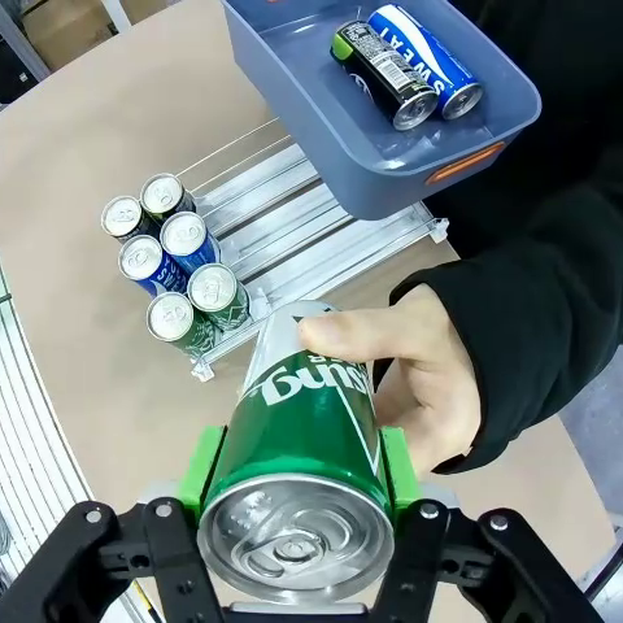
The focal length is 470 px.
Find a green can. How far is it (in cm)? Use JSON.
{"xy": [173, 321], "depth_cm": 47.1}
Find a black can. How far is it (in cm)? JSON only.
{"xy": [399, 90], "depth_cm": 36.1}
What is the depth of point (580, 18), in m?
0.310
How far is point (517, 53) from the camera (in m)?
0.389
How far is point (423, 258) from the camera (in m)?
0.605
